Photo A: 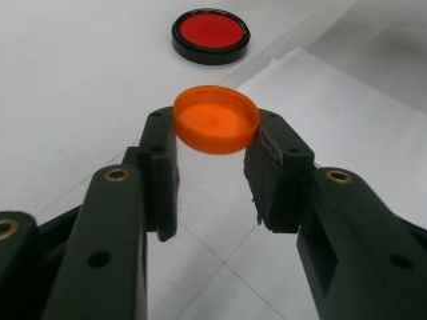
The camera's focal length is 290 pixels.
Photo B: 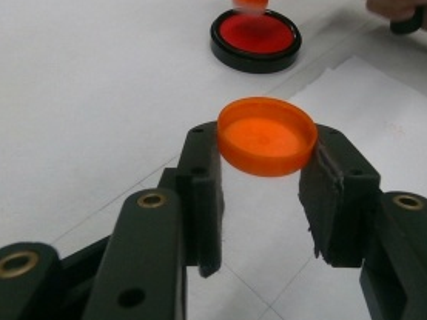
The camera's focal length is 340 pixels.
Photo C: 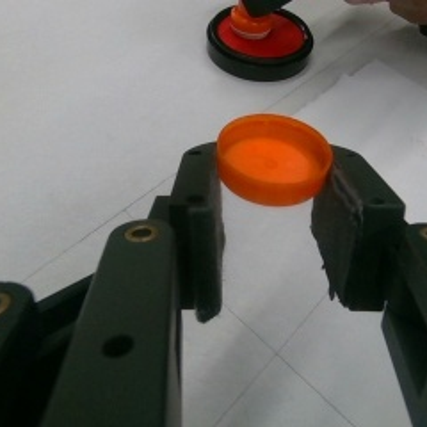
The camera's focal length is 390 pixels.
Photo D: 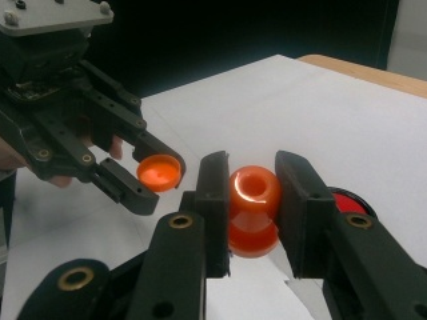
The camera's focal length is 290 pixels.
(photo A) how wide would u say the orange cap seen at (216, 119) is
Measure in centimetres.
3.2 centimetres
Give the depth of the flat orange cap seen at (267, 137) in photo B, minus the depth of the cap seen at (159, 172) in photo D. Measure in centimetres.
-6.8 centimetres
